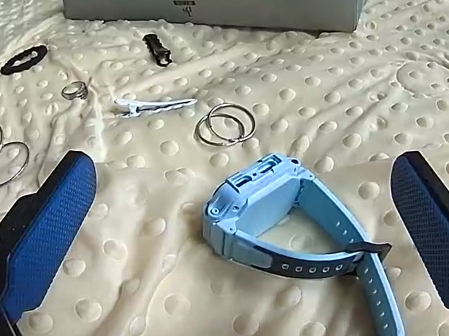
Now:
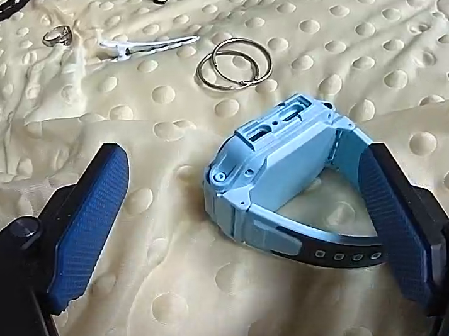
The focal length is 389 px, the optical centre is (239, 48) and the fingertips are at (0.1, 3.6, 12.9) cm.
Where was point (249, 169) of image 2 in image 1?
[235, 206]
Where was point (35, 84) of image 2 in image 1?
[61, 133]
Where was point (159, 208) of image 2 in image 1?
[170, 233]
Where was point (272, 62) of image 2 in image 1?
[256, 124]
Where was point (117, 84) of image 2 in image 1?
[131, 138]
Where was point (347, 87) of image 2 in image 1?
[313, 146]
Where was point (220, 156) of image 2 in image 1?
[215, 197]
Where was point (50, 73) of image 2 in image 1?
[73, 124]
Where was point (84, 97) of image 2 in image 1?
[104, 147]
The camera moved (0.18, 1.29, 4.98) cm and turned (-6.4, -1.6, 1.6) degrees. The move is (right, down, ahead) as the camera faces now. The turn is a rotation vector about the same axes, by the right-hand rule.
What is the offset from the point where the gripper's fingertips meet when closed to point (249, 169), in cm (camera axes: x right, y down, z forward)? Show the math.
Match in image 1: (235, 206)
Lens distortion: too large to triangulate
Depth by eye ≈ 11.1 cm
Right of the camera = (x - centre x) · depth / focal length = (249 - 239) · 11.1 / 389 = 0.3 cm
Down from the camera = (y - centre y) · depth / focal length = (169 - 48) · 11.1 / 389 = 3.5 cm
Offset = (right, down, depth) - fingertips = (0.3, 3.5, 11.1) - (0.1, 3.6, 12.9) = (0.2, -0.1, -1.8) cm
Between the fingers? yes
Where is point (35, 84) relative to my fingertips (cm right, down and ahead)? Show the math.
Match in image 1: (61, 133)
Lens distortion: noticeable, but triangulation still works here
With the camera's turn undone = (61, 133) rotated by (6.4, 1.6, -1.6) degrees = (79, 92)
Shift in x = 79 - 35 = 44 px
Pixels from centre = 79 - 239 = -160 px
Depth = (focal length · move right - pixels from centre · move ahead) / shift = (389 · 0.18 - (-160) · 4.98) / 44 = (70.02 - (-796.8)) / 44 = 866.82 / 44 = 19.7 cm
Right of the camera ≈ -11.5 cm
Down from the camera ≈ 2.0 cm
Offset = (right, down, depth) - fingertips = (-11.5, 2.0, 19.7) - (0.1, 3.6, 12.9) = (-11.6, -1.6, 6.8) cm
Between the fingers? no
